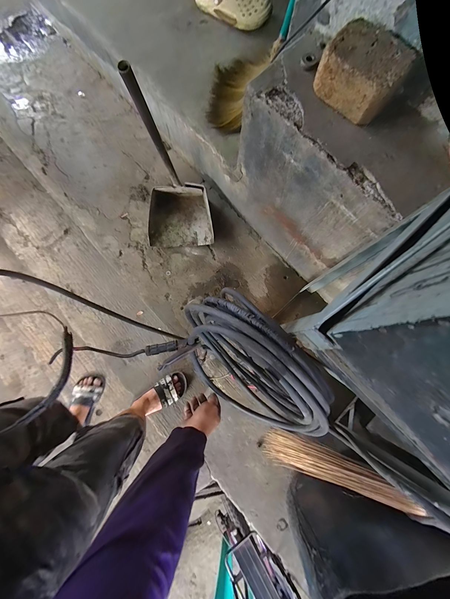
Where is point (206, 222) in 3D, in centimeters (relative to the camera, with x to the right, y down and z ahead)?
(-7.7, -31.7, 100.2)

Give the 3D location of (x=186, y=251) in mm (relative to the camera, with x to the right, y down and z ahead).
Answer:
(-158, -196, 990)

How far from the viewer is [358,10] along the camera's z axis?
460 millimetres

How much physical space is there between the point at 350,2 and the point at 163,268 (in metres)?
0.83

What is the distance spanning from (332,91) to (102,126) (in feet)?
3.37

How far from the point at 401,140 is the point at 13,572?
3.163 ft

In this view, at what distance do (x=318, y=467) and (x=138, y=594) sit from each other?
2.026 feet

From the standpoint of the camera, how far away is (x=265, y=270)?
97.8 centimetres

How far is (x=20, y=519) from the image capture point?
1.207 feet

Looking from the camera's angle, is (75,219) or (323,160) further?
(75,219)

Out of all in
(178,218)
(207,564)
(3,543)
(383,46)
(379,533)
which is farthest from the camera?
(207,564)

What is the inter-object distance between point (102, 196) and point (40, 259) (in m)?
0.49

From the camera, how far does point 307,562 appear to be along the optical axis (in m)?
0.55

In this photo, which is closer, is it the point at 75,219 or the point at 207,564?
the point at 75,219

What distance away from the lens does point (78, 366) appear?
4.358 feet

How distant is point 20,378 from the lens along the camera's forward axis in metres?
1.52

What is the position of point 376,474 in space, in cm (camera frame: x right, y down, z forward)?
(36.9, 42.7, 59.1)

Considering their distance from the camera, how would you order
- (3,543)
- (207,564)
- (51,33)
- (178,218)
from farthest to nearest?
(207,564) → (51,33) → (178,218) → (3,543)

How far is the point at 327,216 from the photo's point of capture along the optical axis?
626mm

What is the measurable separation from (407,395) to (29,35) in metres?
2.02

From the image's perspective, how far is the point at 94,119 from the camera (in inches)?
42.61

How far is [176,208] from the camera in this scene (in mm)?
1017

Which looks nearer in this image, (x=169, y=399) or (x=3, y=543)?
(x=3, y=543)
